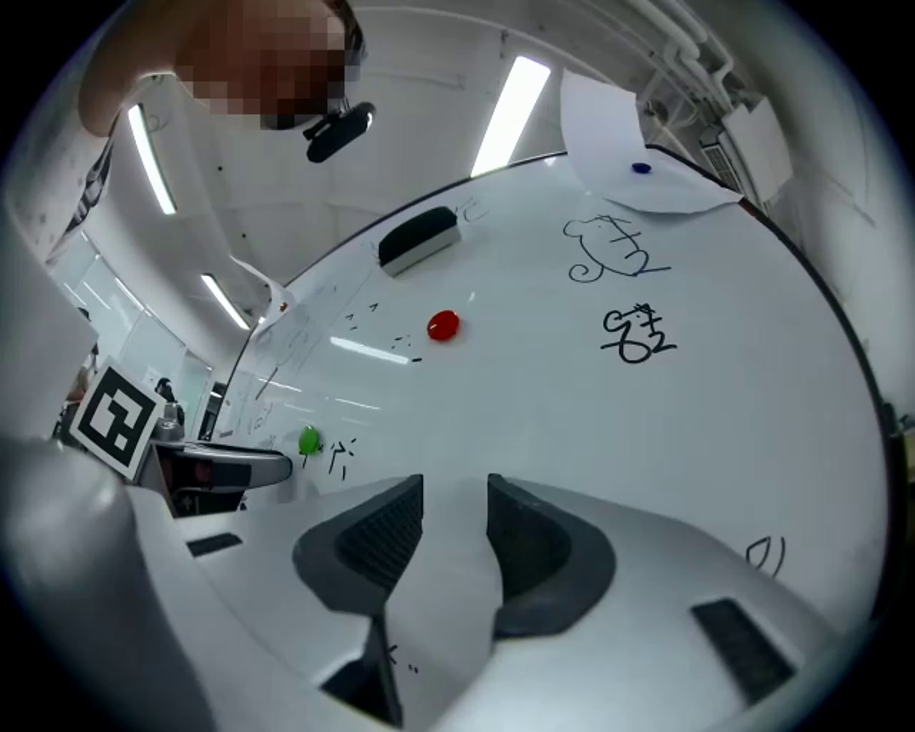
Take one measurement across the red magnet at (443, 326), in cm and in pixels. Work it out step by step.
Physical span ≈ 2.9 cm
Endpoints: (431, 339), (455, 315)
Apparent span = √((455 − 431)² + (339 − 315)²) = 34 px
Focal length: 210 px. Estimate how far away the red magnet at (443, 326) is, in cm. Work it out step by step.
Depth = focal length × physical span / apparent span = 210 × 2.9 / 34 = 17.9 cm
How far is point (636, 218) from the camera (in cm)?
15.8
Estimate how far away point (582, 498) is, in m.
0.10
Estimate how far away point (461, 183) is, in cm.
36.4
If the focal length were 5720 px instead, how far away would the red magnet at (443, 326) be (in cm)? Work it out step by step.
Depth = focal length × physical span / apparent span = 5720 × 2.9 / 34 = 487.9 cm
